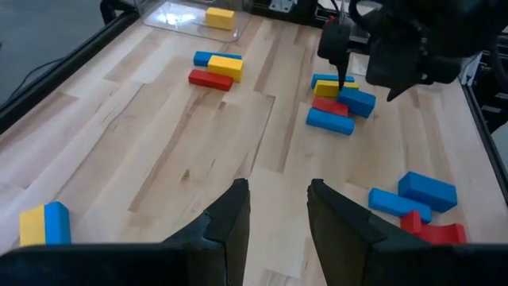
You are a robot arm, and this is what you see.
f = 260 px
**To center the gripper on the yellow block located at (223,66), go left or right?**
Left

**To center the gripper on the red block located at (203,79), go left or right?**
Left

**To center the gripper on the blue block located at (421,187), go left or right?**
Right

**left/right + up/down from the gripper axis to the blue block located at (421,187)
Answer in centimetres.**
Right by 20.5 cm, down by 11.1 cm

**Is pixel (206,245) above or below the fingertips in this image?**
Below

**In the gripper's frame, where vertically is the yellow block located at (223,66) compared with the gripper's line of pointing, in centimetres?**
Up by 3.2 cm

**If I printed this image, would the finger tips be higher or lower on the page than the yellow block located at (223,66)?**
Lower

